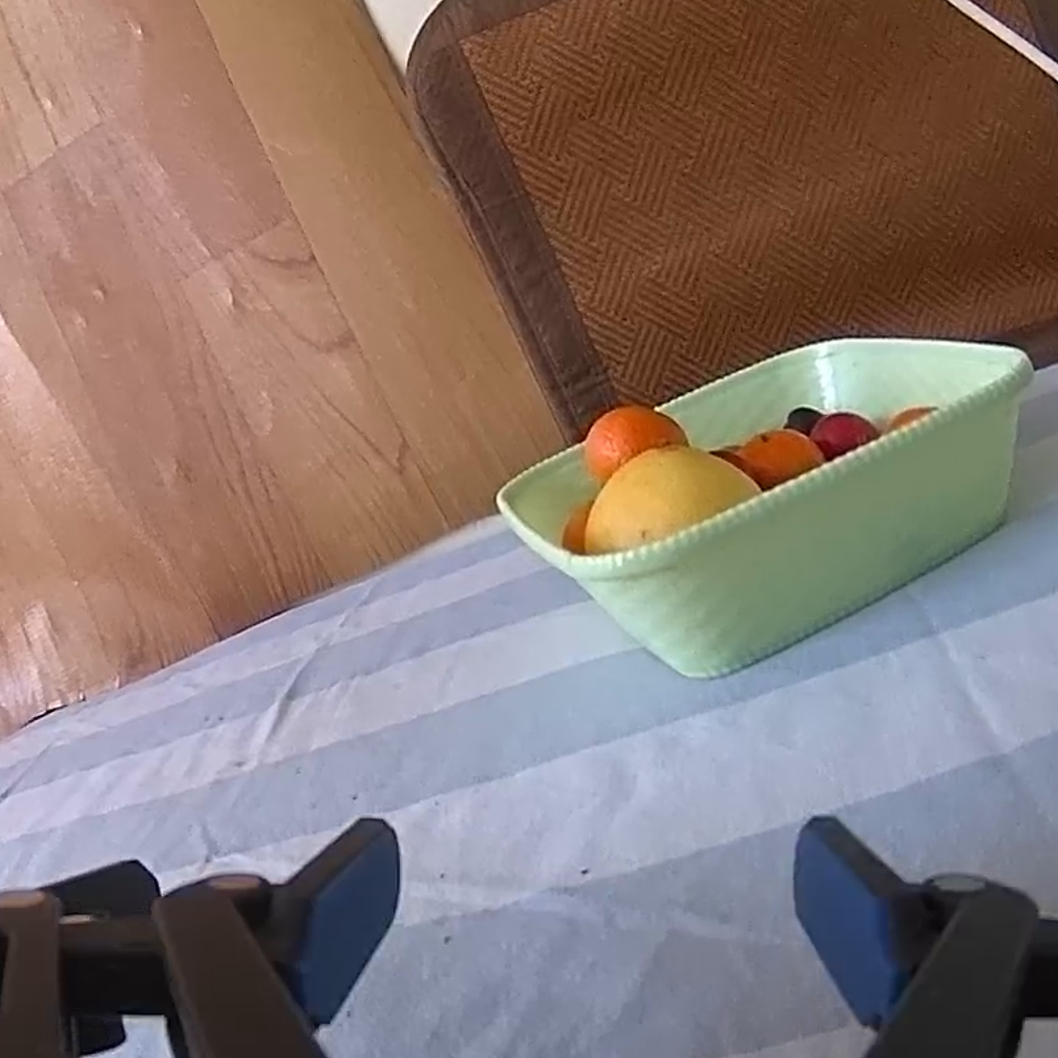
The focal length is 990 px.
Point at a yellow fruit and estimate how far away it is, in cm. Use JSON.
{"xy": [654, 494], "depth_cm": 30.6}
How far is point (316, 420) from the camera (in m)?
0.585
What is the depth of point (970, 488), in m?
0.298
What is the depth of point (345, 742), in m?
0.372
